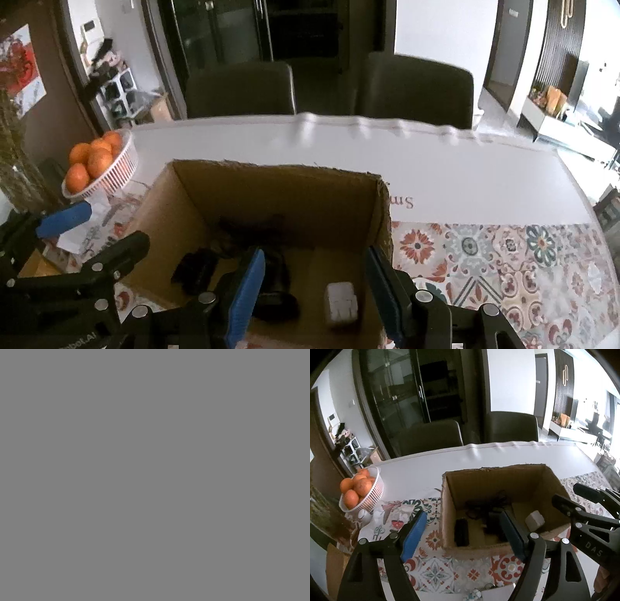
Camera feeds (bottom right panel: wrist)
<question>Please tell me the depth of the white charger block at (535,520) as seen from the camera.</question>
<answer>~23 centimetres</answer>
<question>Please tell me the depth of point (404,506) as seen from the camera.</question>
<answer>~32 centimetres</answer>
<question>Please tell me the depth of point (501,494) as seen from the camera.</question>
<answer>~28 centimetres</answer>
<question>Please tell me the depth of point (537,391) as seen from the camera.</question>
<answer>~209 centimetres</answer>
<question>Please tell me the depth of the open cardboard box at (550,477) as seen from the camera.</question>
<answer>~21 centimetres</answer>
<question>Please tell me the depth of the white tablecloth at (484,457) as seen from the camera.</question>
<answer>~50 centimetres</answer>
